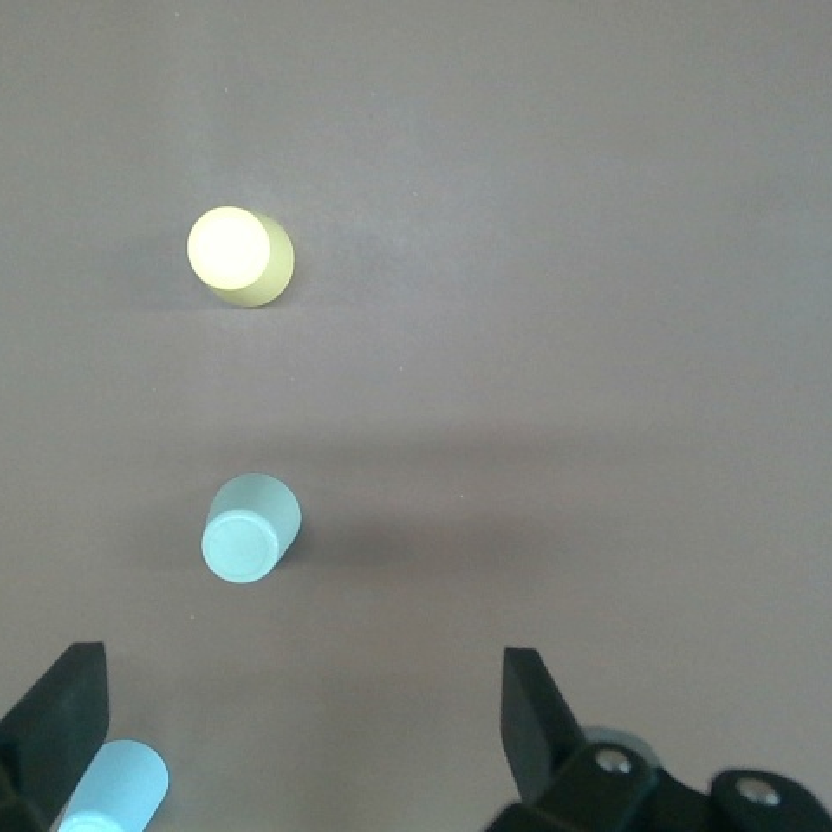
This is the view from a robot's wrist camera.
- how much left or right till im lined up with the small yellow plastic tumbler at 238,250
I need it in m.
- Left: 0.067 m
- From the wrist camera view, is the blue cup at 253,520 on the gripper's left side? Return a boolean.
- True
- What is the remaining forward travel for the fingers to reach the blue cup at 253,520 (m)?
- 0.317 m
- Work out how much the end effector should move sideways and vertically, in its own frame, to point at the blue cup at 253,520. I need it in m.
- Left: 0.060 m, then down: 0.051 m
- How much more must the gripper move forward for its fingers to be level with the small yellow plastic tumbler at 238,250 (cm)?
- 31.3 cm
